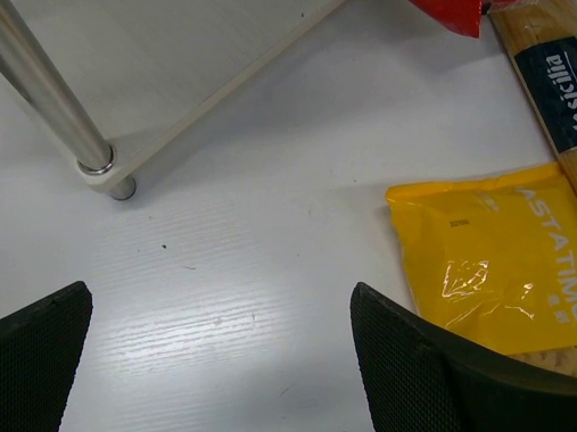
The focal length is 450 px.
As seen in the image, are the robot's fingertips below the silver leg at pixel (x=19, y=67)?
Yes.

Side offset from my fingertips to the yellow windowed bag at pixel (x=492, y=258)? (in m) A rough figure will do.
Should be 0.19 m right.

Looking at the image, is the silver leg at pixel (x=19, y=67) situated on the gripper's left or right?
Left.

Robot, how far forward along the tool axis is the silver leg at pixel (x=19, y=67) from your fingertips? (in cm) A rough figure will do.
About 12 cm.

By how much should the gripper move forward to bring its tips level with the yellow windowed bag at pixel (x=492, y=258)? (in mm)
Looks like 116 mm.

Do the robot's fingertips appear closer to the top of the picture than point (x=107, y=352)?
Yes.

